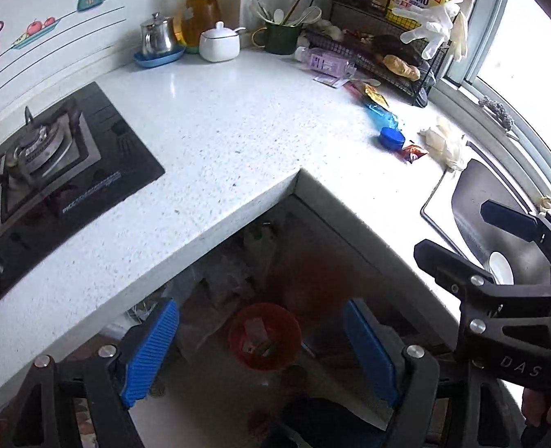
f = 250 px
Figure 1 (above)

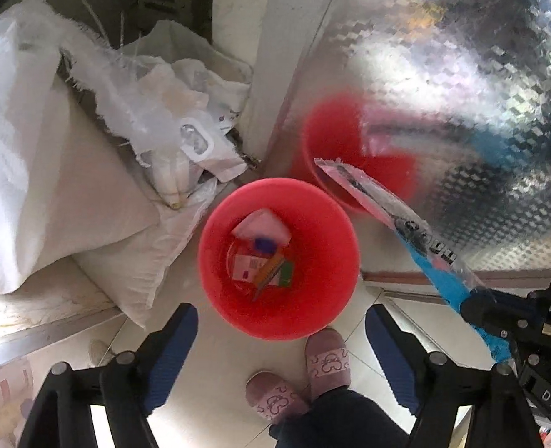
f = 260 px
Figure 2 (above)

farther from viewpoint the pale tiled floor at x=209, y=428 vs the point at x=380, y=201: pale tiled floor at x=209, y=428
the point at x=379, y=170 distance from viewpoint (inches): 9.1
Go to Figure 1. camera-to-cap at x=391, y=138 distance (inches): 13.3
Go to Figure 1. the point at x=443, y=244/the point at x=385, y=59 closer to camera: point at x=443, y=244
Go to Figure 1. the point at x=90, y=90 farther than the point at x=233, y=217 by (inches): 4.0
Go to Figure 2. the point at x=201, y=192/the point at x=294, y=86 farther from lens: point at x=201, y=192
